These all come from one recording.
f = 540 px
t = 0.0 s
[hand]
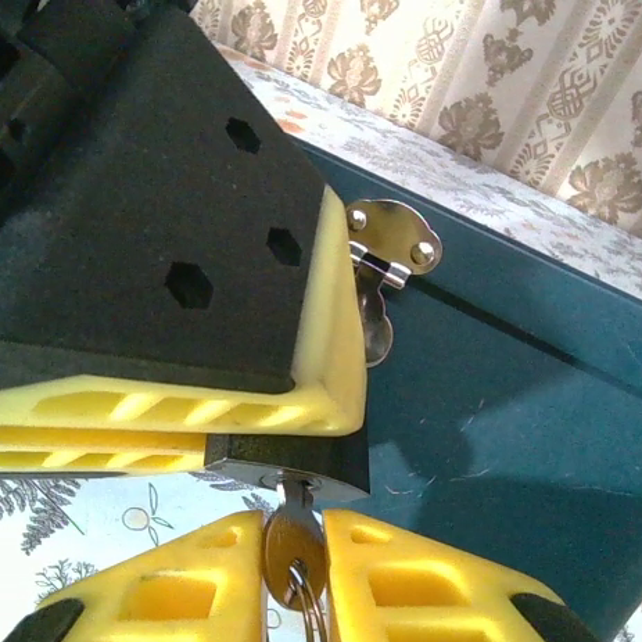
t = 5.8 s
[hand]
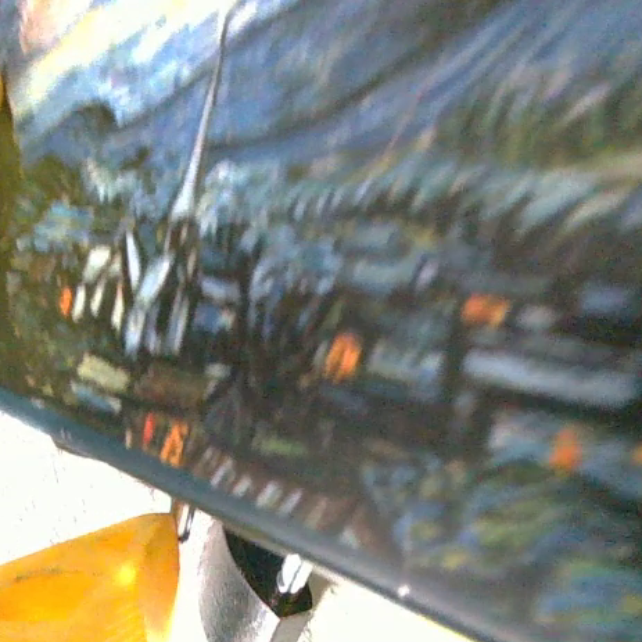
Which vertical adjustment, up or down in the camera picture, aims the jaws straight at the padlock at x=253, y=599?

Shift down, then it points at the padlock at x=253, y=599.

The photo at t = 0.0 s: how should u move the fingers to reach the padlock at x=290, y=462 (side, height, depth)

It needs 0.001 metres left, 0.015 metres up and 0.001 metres forward.

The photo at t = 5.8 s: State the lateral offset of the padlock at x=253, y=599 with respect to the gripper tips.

Estimate: 0.007 metres left.

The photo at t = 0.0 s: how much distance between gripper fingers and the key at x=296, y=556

Estimated at 0.012 metres.

